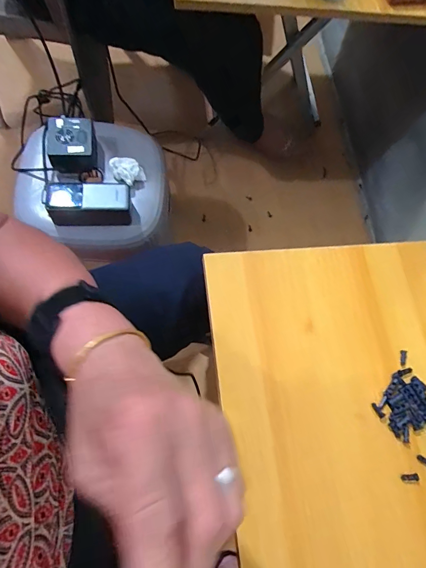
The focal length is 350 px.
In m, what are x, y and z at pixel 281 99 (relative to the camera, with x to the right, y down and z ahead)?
(0.215, -0.577, 1.105)

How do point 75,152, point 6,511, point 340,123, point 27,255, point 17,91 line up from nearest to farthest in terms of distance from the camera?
point 6,511, point 27,255, point 75,152, point 17,91, point 340,123

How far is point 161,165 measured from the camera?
0.661 meters

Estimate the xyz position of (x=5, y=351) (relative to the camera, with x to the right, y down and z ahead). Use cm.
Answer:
(-14.7, 4.8, 25.0)

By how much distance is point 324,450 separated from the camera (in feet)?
1.150

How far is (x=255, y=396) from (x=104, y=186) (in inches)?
15.26

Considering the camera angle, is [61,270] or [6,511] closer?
[6,511]

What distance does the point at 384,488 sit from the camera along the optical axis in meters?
0.343

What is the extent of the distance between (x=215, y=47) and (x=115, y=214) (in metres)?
0.401

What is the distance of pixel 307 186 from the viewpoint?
1026 mm

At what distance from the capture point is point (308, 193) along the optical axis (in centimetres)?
101.4

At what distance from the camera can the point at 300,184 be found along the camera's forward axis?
3.377ft

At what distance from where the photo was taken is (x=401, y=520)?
33.4 centimetres

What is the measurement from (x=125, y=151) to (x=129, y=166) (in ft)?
0.267

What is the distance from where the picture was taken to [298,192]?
101.5 cm

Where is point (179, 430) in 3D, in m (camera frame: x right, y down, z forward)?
(-0.014, 0.061, 0.146)

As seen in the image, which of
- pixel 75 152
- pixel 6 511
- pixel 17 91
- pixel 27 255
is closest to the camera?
pixel 6 511

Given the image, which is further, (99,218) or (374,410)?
(99,218)

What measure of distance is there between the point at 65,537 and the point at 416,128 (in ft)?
3.253

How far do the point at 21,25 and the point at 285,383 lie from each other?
0.734m

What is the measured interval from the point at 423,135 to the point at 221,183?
1.611ft

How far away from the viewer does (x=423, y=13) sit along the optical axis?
1.869 feet
